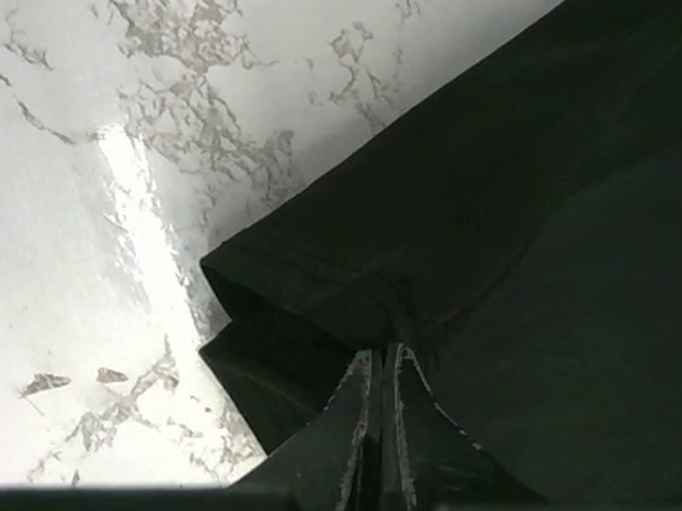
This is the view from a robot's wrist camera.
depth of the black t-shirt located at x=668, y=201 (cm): 23.3
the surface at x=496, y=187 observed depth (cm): 21.3
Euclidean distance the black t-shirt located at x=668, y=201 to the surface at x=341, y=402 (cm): 17.1
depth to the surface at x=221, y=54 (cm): 20.4
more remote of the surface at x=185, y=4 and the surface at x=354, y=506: surface at x=185, y=4
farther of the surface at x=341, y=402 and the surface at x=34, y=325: surface at x=34, y=325
